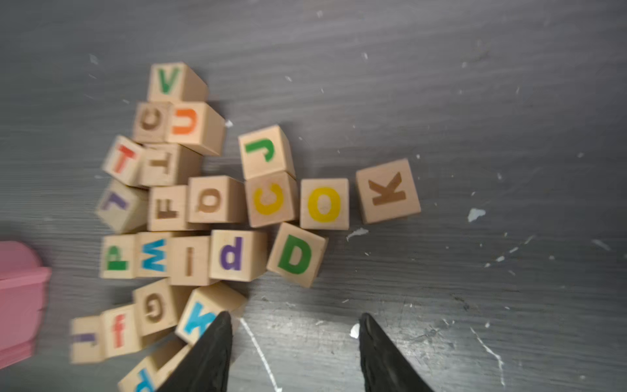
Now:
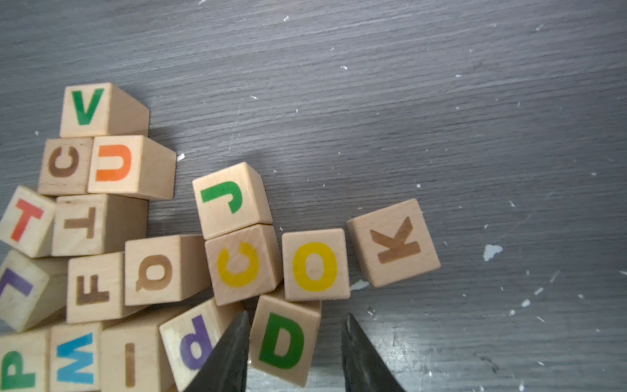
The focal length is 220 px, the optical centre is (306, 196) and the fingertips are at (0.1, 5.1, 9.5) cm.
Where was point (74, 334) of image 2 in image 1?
[153, 238]
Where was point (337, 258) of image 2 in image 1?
[341, 200]
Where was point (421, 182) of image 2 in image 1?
[420, 153]
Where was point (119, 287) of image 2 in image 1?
[184, 208]
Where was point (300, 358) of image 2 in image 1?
[307, 268]
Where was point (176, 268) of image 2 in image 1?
[224, 199]
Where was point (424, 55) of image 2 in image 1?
[436, 46]
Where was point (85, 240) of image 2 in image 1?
[163, 175]
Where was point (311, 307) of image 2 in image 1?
[319, 234]
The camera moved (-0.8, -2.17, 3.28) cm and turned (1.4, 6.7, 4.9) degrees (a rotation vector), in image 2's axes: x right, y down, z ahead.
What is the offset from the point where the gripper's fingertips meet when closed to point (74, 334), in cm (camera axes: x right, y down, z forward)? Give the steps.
Match in image 1: (153, 238)
Lens distortion: small
Without the rotation = (153, 238) rotated by (-1.4, -6.7, -4.9) degrees = (115, 263)
Parallax in y = 263 - 334 = -71 px
Pixels from centre = 263 - 196 = 67 px
Depth = (focal length · move down - pixels from centre · move ahead) / parallax = (220 · (-2.17) - 67 · 3.28) / (-71) = (-477.4 - 219.76) / (-71) = -697.16 / (-71) = 9.8 cm
Right of the camera ≈ -10.4 cm
Down from the camera ≈ 5.8 cm
From the fingertips = (right, down, depth) - fingertips = (-10.4, 5.8, 9.8) - (0.1, 5.1, 9.5) = (-10.5, 0.7, 0.3) cm
Between the fingers? no
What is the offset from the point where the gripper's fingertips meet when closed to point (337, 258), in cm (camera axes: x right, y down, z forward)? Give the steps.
Match in image 1: (341, 200)
Lens distortion: small
Without the rotation = (341, 200) rotated by (-1.4, -6.7, -4.9) degrees = (315, 203)
Parallax in y = 203 - 258 = -55 px
Pixels from centre = 203 - 196 = 7 px
Depth = (focal length · move down - pixels from centre · move ahead) / parallax = (220 · (-2.17) - 7 · 3.28) / (-55) = (-477.4 - 22.96) / (-55) = -500.36 / (-55) = 9.1 cm
Right of the camera ≈ 1.3 cm
Down from the camera ≈ 2.4 cm
From the fingertips = (right, down, depth) - fingertips = (1.3, 2.4, 9.1) - (0.1, 5.1, 9.5) = (1.2, -2.7, -0.4) cm
Between the fingers? no
